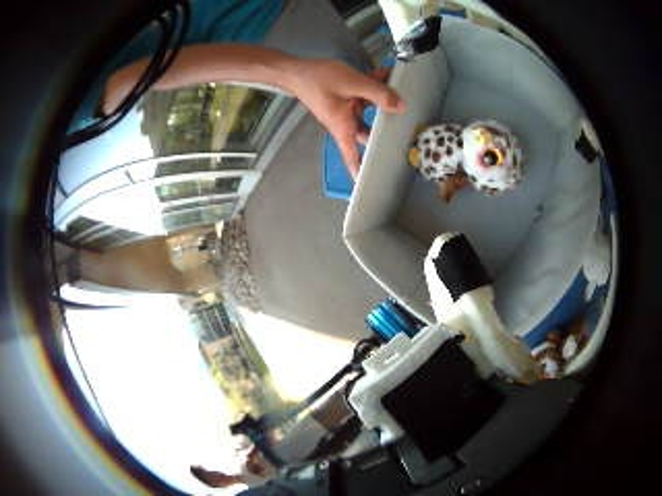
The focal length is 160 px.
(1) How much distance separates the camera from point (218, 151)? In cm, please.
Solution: 172.1 cm
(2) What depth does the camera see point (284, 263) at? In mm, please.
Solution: 2604 mm
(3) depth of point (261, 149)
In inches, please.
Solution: 77.7 in
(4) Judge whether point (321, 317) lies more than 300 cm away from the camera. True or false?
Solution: False
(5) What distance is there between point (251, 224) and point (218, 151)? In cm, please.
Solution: 202.8 cm
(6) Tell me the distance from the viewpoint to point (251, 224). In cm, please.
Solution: 354.4 cm
